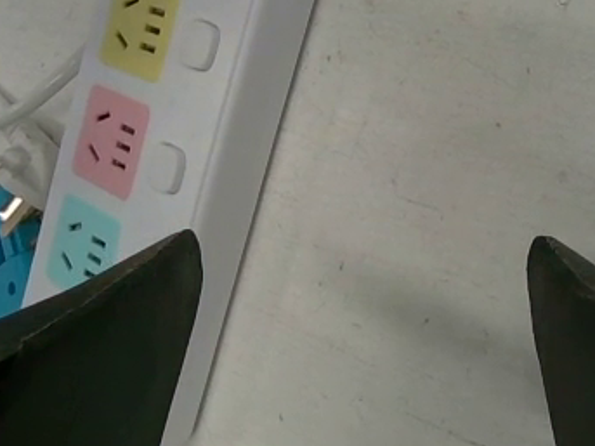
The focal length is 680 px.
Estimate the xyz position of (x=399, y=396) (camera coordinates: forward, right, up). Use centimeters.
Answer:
(21.2, 3.2, -5.3)

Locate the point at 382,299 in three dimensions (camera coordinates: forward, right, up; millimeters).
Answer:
(215, 27, -24)

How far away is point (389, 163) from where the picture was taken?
212 millimetres

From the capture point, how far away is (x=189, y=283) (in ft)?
0.50

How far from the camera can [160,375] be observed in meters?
0.13

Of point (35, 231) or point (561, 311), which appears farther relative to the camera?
point (35, 231)

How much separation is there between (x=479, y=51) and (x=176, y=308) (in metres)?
0.11

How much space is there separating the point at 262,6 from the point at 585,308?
14.5cm

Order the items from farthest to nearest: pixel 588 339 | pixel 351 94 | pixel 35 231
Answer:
pixel 35 231, pixel 351 94, pixel 588 339

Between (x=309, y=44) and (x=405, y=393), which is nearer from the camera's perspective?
(x=405, y=393)

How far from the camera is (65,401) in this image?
0.318ft

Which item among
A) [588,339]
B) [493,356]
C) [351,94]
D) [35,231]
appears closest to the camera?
[588,339]

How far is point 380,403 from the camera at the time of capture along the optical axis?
0.709 feet

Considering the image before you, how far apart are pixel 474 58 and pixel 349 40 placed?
0.05 metres

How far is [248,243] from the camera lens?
0.25m

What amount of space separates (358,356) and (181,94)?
102 millimetres

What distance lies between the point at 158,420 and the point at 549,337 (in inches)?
2.97

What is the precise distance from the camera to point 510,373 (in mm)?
189

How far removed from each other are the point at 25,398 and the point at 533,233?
13.9cm

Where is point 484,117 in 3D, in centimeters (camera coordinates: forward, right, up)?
(19.2, 5.5, 3.1)

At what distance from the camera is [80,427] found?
0.335 feet

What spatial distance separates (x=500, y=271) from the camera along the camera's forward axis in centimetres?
19.0

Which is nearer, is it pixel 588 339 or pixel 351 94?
pixel 588 339
